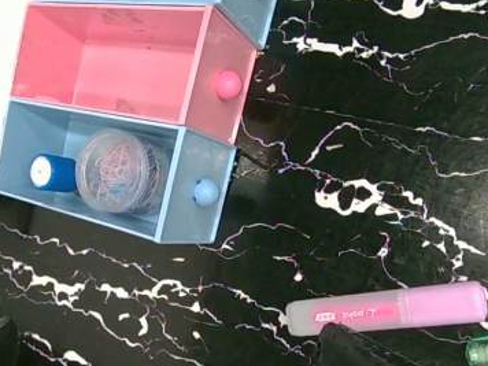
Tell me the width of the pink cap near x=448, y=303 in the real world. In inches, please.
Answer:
0.9 in
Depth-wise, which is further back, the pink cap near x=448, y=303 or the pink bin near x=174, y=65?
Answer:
The pink bin
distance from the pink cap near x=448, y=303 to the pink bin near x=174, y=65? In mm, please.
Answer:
264 mm
